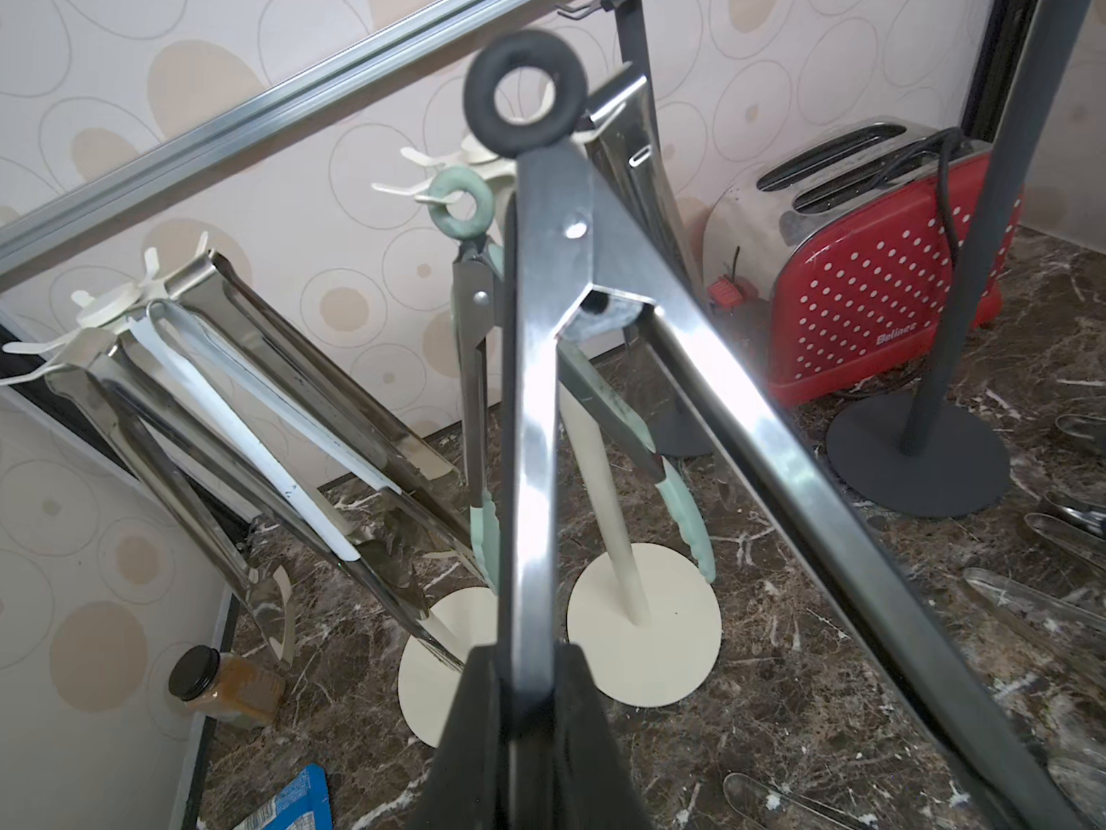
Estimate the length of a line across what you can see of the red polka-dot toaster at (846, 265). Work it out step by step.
True span ~ 23.7 cm
Endpoints: (797, 153), (891, 368)
Span in the image = sqrt((891 - 797)**2 + (368 - 153)**2) = 235 px
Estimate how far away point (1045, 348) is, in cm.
48.6
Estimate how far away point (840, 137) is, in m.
0.499
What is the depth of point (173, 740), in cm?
54.1
